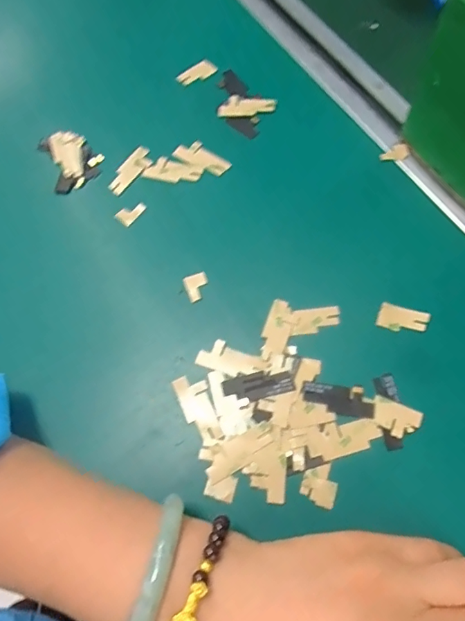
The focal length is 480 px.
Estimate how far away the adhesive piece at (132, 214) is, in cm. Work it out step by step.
Edges: (142, 203), (121, 224)
Actual span ≈ 2.0 cm
Span in the image = √((142 − 121)² + (224 − 203)²) = 30 px
Distance from the camera = focal length × actual span ÷ span in the image = 480 × 2.0 ÷ 30 = 32.0 cm
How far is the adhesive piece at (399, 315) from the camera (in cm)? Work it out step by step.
Edges: (377, 313), (427, 326)
Actual span ≈ 3.1 cm
Span in the image = √((427 − 377)² + (326 − 313)²) = 52 px
Distance from the camera = focal length × actual span ÷ span in the image = 480 × 3.1 ÷ 52 = 28.6 cm
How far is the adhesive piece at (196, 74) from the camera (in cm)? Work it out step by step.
Edges: (179, 83), (213, 64)
Actual span ≈ 3.0 cm
Span in the image = √((213 − 179)² + (83 − 64)²) = 39 px
Distance from the camera = focal length × actual span ÷ span in the image = 480 × 3.0 ÷ 39 = 36.9 cm
